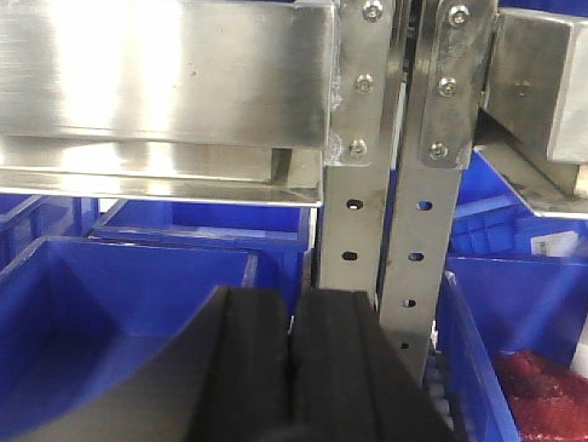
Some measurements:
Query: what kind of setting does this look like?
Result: it looks like a storage or work area with metal framing and plastic bins.
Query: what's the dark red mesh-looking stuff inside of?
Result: the blue bin on the right
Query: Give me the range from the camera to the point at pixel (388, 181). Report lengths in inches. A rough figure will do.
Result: 19 in
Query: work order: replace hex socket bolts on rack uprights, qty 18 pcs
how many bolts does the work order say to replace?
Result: 18 pcs
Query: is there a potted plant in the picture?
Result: no, there's no potted plant in view.
